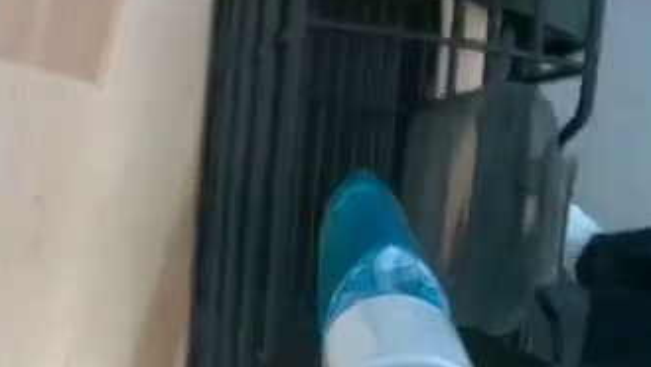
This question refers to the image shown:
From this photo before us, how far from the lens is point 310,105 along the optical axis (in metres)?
0.224

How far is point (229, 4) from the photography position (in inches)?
8.78

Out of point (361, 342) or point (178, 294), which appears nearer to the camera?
point (361, 342)

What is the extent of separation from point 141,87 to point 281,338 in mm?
96

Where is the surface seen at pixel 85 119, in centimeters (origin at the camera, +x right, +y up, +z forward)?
(-7.8, 2.1, 21.2)

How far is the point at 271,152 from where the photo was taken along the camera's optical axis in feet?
0.708

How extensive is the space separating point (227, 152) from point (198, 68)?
0.106ft

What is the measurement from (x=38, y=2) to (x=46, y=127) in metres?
0.039

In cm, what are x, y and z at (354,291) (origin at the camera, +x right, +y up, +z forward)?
(0.5, -1.7, 10.1)

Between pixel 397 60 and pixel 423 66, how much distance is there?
0.038 feet

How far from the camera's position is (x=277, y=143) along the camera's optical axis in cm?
21.5

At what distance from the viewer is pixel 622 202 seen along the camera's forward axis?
50.60 inches

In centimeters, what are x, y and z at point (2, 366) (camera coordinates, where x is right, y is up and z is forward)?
(-10.4, -5.9, 20.1)

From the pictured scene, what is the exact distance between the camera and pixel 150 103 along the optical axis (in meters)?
0.219

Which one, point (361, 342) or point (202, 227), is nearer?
point (361, 342)

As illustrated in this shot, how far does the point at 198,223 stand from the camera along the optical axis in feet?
0.722

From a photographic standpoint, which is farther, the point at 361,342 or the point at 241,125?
the point at 241,125

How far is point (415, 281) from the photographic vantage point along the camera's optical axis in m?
0.100

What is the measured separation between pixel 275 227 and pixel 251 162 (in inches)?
0.91

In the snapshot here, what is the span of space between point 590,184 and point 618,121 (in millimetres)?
144

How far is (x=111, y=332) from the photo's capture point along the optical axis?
212 millimetres
